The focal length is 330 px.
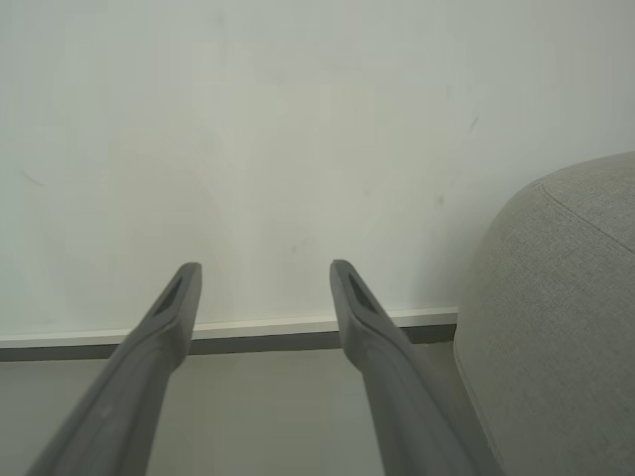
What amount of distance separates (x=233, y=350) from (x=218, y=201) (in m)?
0.272

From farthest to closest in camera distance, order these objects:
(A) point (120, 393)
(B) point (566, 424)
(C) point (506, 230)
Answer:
(C) point (506, 230) → (B) point (566, 424) → (A) point (120, 393)

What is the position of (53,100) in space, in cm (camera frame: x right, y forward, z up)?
(-30.5, 34.8, 16.2)

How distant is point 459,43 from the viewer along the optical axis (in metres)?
0.338

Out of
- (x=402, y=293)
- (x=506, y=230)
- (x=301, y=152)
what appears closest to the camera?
(x=506, y=230)

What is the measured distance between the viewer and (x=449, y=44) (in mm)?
339

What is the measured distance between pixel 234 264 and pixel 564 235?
363 millimetres

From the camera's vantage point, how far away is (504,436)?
26.5 centimetres

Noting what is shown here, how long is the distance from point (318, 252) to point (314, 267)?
26 mm

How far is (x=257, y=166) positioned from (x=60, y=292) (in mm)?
400

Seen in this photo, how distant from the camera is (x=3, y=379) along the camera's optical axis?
0.519 metres

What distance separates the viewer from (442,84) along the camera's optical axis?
0.355 metres

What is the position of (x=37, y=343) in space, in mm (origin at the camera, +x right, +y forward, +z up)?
(-516, 520, -193)

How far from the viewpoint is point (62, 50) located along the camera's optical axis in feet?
1.071

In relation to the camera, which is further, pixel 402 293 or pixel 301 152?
pixel 402 293

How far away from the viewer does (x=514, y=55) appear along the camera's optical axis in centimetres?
34.4

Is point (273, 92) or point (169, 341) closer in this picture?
point (169, 341)

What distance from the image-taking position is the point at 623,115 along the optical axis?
1.214 feet

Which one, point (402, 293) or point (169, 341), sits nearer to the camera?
point (169, 341)

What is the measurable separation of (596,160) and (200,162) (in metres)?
0.382

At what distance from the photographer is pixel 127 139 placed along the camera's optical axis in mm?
371

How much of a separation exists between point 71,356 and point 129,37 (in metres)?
0.557

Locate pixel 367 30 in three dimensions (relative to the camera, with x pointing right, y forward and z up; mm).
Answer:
(46, 331, 199)
